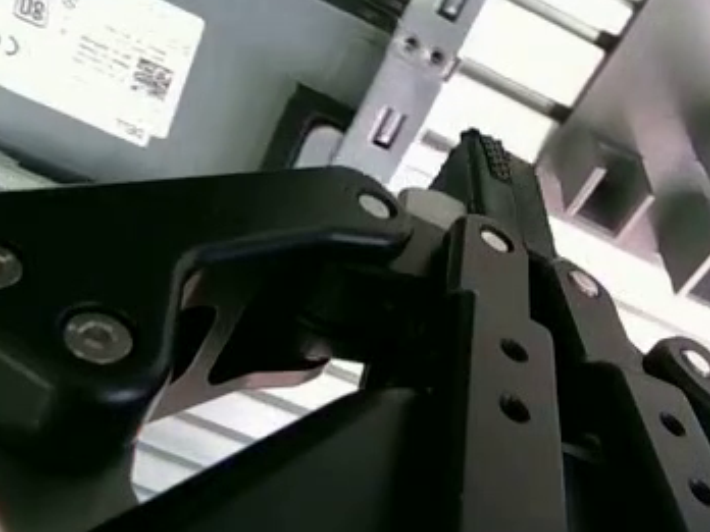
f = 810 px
depth excess of the point at x=313, y=312 over the point at x=3, y=316 - 38 millimeters
viewer distance to the point at x=562, y=353 - 113 millimeters
the point at x=300, y=235 or the point at x=15, y=7 farther away - The point at x=15, y=7
the point at x=378, y=68 camera range - 197 millimeters
the point at x=613, y=351 depth value - 112 millimeters
the point at x=562, y=353 → the point at x=378, y=68 length - 107 millimeters
